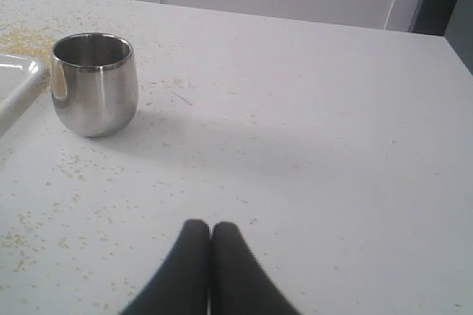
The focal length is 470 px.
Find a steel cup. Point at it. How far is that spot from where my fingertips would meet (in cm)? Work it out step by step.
Where the fingertips would meet: at (209, 253), depth ≈ 12.0 cm
Steel cup: at (95, 84), depth ≈ 38.6 cm
Ahead = object depth - fingertip depth = 38.6 - 12.0 = 26.6 cm
Right of the fingertips ≈ -9.4 cm
Down from the fingertips ≈ -6.8 cm
Straight-line distance = √(ahead² + right² + down²) = √(26.6² + (-9.4)² + (-6.8)²) = 29.0 cm
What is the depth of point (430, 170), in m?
0.43
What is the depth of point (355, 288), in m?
0.32
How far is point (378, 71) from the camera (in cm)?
58.3
